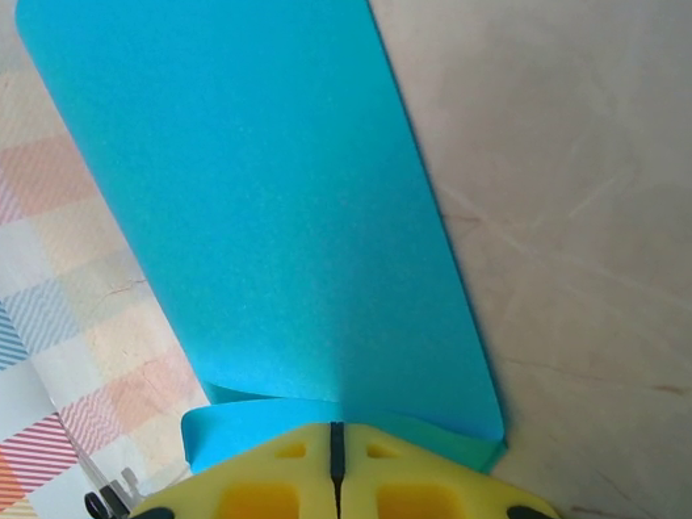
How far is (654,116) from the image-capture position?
0.039 meters

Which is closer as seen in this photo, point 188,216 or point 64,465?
point 188,216

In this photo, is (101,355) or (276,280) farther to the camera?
(101,355)

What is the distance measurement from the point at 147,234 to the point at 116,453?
31.0 centimetres

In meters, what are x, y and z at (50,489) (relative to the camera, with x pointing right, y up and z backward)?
(-0.413, -0.322, -0.705)

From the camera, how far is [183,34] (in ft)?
0.262

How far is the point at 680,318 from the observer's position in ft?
0.144

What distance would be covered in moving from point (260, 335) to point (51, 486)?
0.782m

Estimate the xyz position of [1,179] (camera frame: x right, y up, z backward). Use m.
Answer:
(-0.177, 0.041, -0.258)

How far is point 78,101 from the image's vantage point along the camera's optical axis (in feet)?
0.405

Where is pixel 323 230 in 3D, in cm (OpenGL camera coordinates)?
(-0.3, 0.4, -7.4)

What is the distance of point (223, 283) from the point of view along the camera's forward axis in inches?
4.16

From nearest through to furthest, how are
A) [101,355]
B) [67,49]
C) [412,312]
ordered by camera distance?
[412,312] → [67,49] → [101,355]

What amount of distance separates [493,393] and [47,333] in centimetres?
39.6

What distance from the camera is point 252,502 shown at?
0.069m

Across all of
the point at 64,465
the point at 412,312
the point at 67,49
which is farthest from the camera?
the point at 64,465

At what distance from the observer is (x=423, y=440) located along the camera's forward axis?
7.8 cm

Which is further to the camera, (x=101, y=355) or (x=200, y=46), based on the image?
(x=101, y=355)

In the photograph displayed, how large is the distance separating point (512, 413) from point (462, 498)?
13 mm

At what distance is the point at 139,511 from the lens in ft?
0.201

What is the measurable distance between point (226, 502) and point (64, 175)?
0.138 meters

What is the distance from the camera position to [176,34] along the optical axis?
8.1cm

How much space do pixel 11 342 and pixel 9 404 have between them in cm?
8.3
